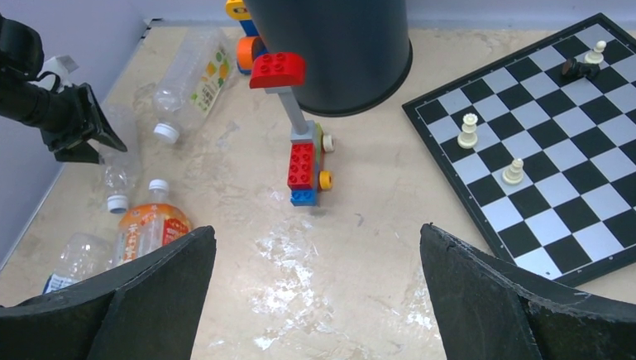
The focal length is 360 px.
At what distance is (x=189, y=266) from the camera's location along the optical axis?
0.385 ft

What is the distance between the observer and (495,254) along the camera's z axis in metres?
0.42

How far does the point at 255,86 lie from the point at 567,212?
39.1cm

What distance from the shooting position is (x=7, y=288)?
2.064 ft

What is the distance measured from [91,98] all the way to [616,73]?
0.77 m

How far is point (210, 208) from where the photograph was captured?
1.913ft

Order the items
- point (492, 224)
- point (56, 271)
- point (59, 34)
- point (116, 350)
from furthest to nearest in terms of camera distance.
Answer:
point (59, 34), point (56, 271), point (492, 224), point (116, 350)

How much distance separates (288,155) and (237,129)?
120mm

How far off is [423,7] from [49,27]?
0.73 m

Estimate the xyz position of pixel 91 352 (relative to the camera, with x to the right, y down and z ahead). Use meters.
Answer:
(-0.043, 0.033, 0.067)

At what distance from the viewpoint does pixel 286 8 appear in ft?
1.40

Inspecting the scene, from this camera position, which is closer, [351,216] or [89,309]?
[89,309]

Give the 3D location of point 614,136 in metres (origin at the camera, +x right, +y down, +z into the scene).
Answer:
(0.366, -0.054, 0.440)

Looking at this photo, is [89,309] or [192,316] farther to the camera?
[192,316]

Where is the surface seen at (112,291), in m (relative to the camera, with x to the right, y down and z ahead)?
(-0.045, 0.025, 0.078)

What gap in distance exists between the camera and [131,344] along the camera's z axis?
0.08 meters

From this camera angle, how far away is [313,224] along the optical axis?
0.52 m

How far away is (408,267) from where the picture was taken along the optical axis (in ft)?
1.50

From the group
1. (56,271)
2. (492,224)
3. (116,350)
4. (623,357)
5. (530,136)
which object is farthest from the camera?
(56,271)

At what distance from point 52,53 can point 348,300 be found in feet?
2.50

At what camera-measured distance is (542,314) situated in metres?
0.07

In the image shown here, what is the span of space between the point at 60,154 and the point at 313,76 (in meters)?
0.42

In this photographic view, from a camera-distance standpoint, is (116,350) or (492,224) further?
(492,224)
